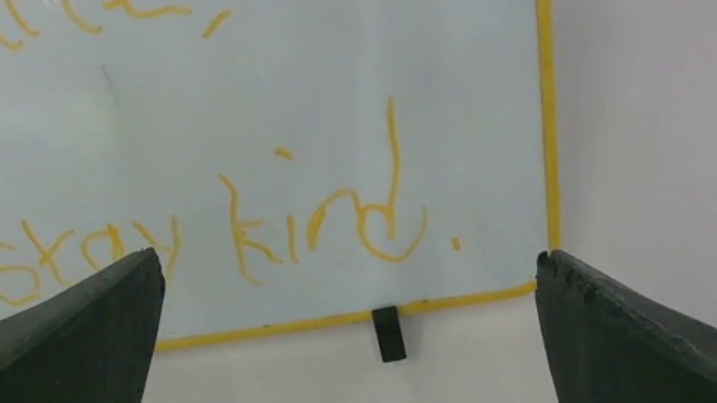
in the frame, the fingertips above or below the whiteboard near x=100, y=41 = below
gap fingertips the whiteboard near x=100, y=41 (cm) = 18.3
